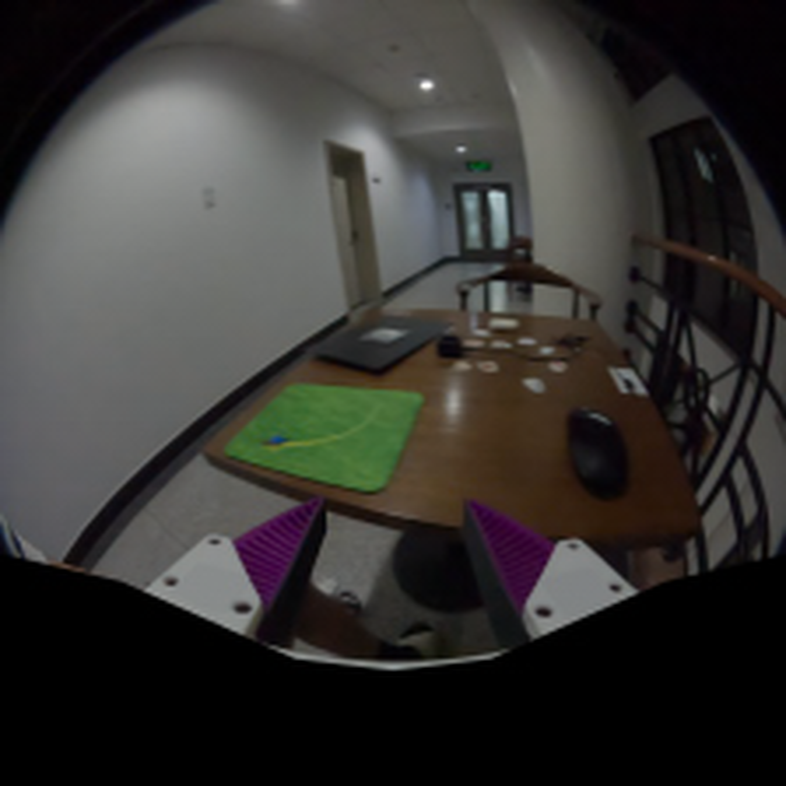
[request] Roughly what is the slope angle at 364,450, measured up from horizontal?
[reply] 1°
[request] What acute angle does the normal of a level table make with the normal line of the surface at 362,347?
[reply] 1°
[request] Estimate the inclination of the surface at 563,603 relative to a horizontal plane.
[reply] 27°
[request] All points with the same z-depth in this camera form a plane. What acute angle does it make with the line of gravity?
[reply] 31°
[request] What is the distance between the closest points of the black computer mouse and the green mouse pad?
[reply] 19.9 cm
